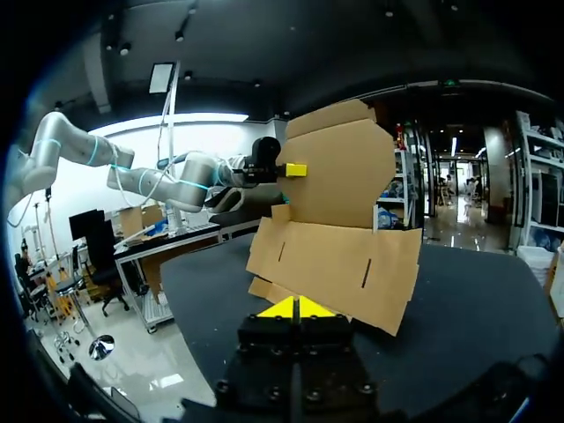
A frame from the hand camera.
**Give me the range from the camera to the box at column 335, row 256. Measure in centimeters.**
30.7 cm

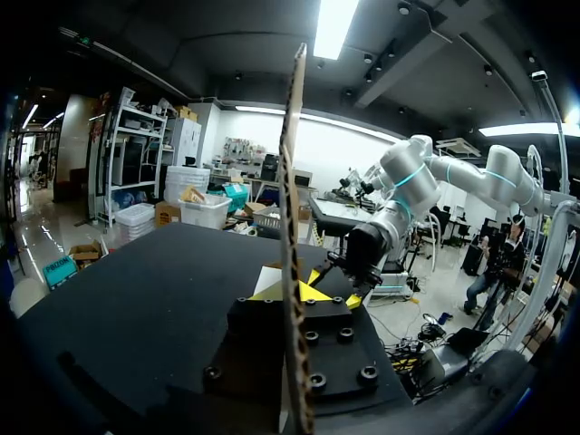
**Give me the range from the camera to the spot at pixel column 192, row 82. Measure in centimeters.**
329.9 cm

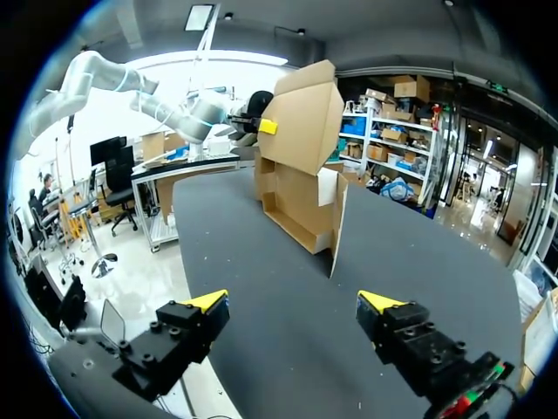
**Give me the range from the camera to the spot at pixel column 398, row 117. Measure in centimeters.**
198.7 cm

